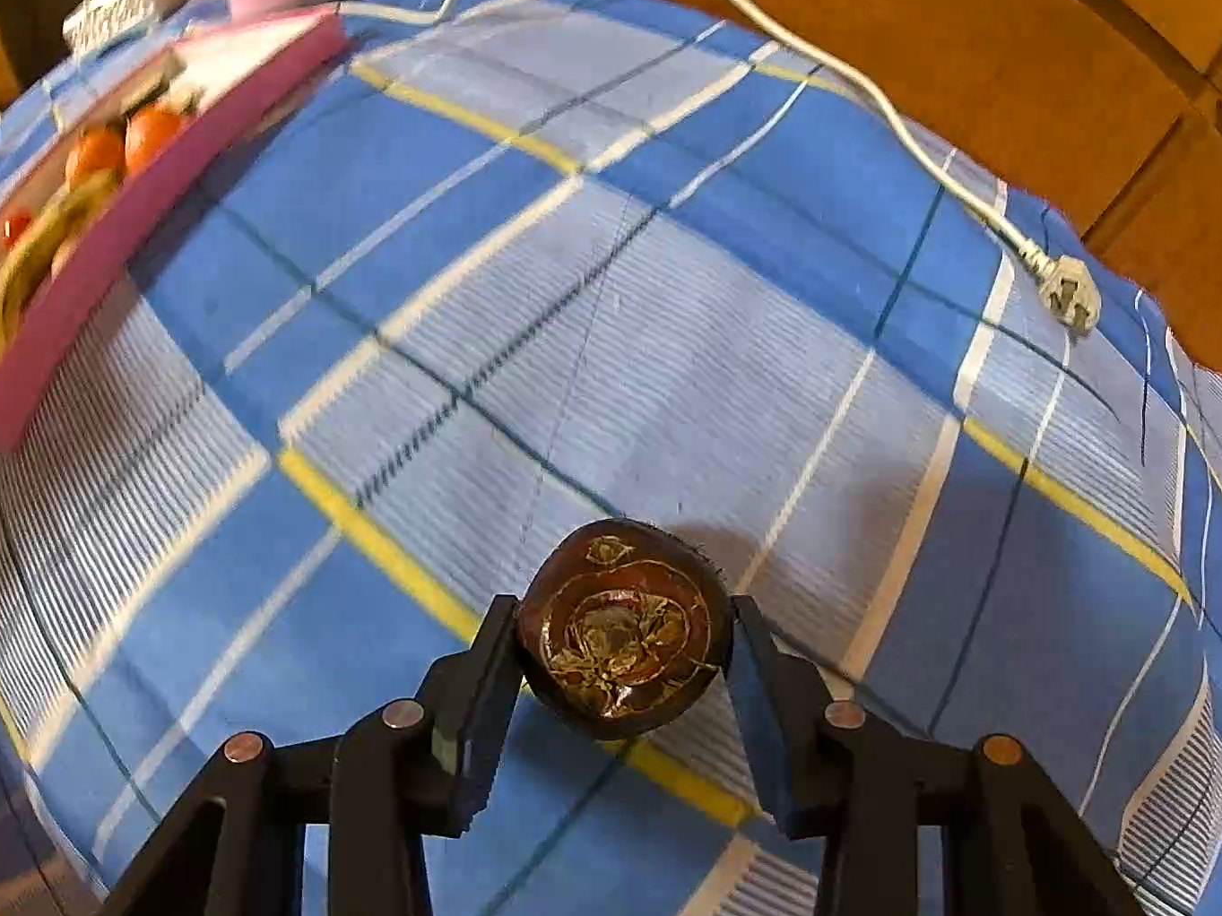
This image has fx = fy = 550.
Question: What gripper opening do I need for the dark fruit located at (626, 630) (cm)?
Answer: about 4.1 centimeters

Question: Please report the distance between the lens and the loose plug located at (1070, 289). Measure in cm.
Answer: about 19.7 centimeters

